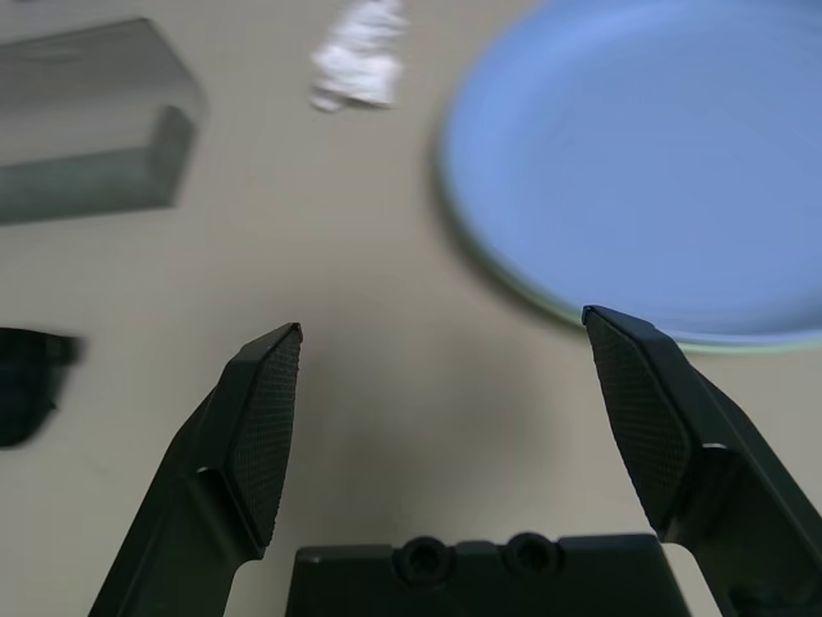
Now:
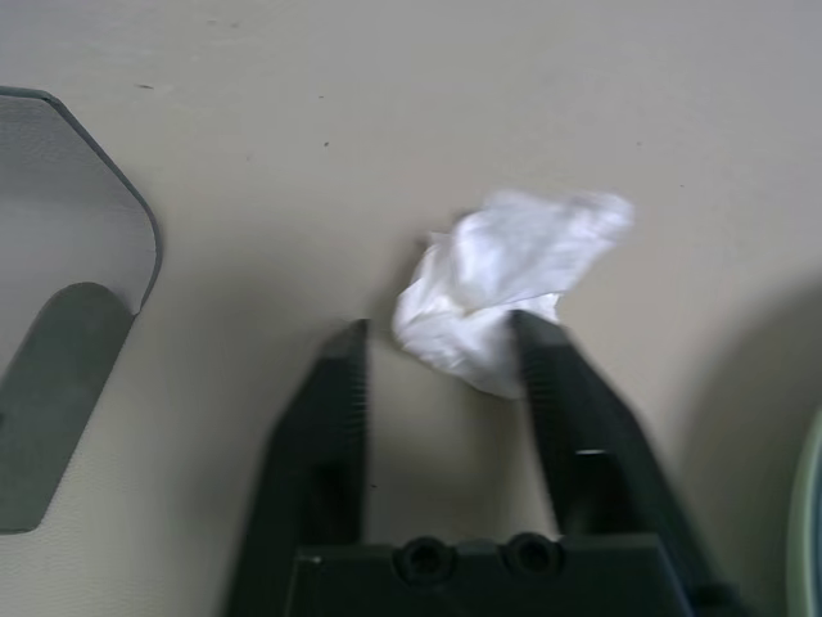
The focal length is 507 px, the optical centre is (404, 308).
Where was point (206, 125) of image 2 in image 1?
[216, 39]
